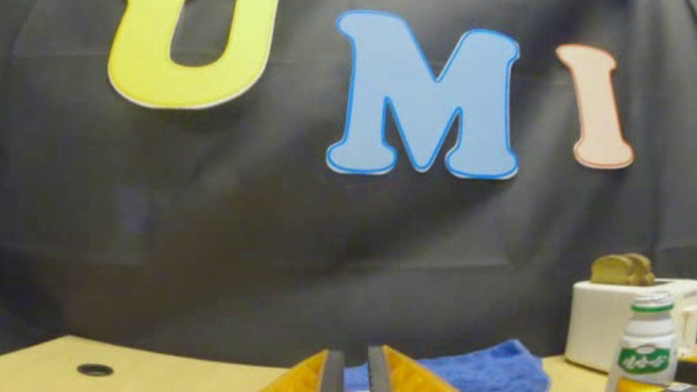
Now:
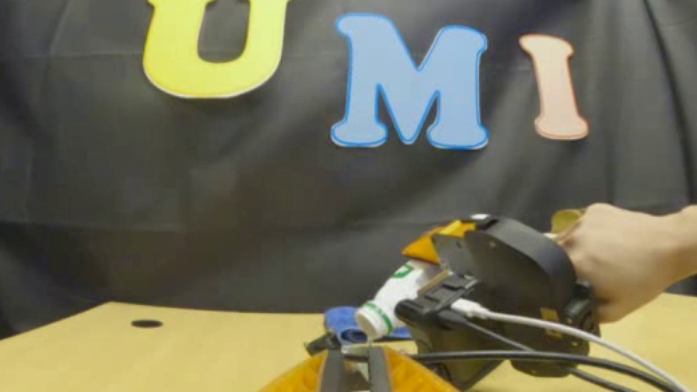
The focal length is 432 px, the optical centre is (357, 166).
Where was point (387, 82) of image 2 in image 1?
[397, 94]
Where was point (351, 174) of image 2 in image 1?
[349, 207]
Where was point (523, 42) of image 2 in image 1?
[560, 52]
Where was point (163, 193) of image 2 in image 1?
[124, 220]
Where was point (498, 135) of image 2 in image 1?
[529, 162]
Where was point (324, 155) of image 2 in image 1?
[317, 183]
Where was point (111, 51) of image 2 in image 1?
[78, 52]
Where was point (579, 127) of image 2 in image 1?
[624, 154]
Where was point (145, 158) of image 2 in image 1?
[105, 177]
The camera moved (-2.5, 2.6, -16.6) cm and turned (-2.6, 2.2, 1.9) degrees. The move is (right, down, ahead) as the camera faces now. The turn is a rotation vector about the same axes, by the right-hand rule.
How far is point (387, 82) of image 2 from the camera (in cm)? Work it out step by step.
In image 1: (397, 94)
Lens distortion: too large to triangulate
Estimated depth ≈ 89.8 cm
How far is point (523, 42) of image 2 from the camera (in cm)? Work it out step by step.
In image 1: (560, 52)
Lens distortion: too large to triangulate
Estimated depth ≈ 96.7 cm
